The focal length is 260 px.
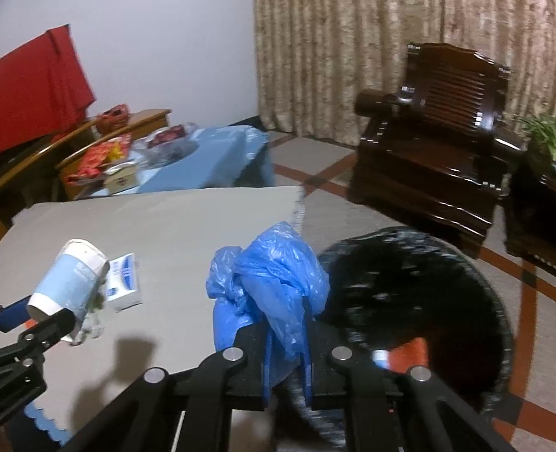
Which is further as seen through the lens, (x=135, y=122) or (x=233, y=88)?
(x=233, y=88)

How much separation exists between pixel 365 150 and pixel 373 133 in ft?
0.339

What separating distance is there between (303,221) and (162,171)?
756mm

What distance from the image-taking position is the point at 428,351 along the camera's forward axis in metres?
0.328

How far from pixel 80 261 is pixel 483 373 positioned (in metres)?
0.464

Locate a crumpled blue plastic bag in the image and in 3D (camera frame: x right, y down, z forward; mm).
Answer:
(273, 275), at (-2, 23, 120)

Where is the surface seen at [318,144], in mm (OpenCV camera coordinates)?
(356, -725, 2183)

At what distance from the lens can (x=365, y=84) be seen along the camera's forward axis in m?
1.762

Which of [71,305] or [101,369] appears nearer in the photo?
[71,305]

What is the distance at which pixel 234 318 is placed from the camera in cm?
13.2

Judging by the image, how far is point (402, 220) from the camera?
49.34 inches

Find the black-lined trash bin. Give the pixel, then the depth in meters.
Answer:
(473,271), 0.311 meters

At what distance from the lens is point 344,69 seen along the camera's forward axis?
1791mm

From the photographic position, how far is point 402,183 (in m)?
1.135

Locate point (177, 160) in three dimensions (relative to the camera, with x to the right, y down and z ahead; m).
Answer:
(-0.354, -0.232, 0.840)

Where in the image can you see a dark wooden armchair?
(431,142)

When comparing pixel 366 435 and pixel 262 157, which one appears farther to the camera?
pixel 262 157

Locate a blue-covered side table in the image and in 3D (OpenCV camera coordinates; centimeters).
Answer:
(201, 159), at (-25.8, -22.8, 82.6)

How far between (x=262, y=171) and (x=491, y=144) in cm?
104.4

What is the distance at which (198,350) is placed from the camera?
0.302 meters

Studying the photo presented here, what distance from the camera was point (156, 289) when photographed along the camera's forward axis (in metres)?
0.392
